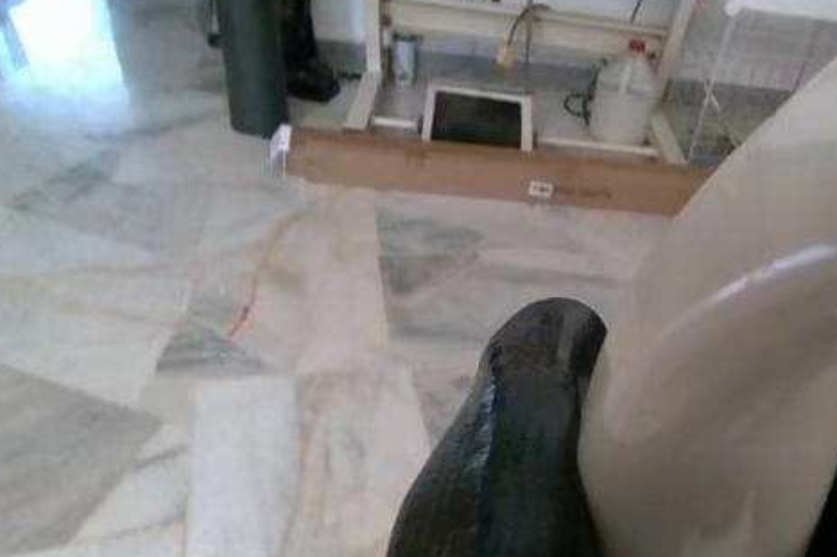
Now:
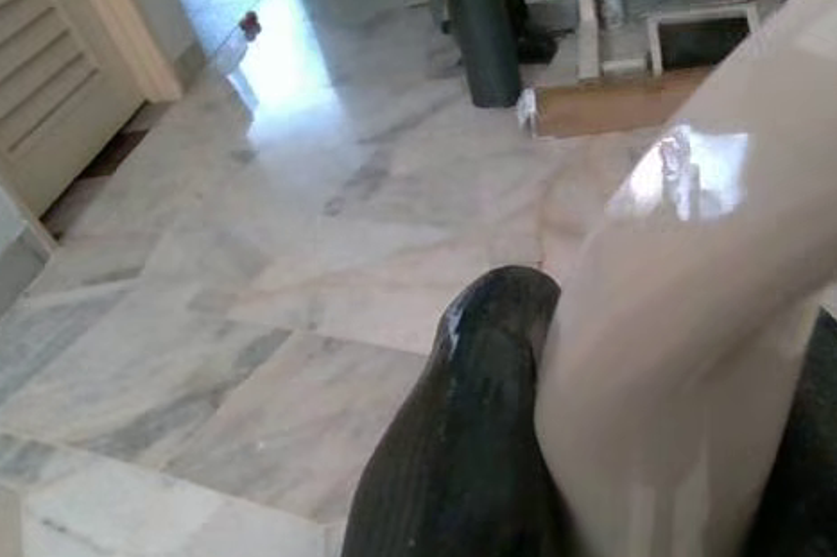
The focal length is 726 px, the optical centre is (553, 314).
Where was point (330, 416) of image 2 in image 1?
out of view
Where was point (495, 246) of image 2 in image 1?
[203, 282]
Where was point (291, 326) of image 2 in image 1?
out of view
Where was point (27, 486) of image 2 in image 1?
out of view
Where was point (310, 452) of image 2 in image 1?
out of view
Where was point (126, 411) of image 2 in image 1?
out of view
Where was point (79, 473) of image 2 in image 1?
out of view
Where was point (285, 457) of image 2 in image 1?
out of view
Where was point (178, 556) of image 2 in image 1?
out of view
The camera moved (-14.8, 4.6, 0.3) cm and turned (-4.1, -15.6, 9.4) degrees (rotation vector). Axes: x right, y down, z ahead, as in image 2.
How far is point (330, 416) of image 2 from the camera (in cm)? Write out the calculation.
Same point in image 1: out of view, so can't triangulate
Estimated depth ≈ 108.0 cm
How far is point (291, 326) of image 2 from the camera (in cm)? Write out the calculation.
Same point in image 1: out of view, so can't triangulate
Estimated depth ≈ 124.4 cm
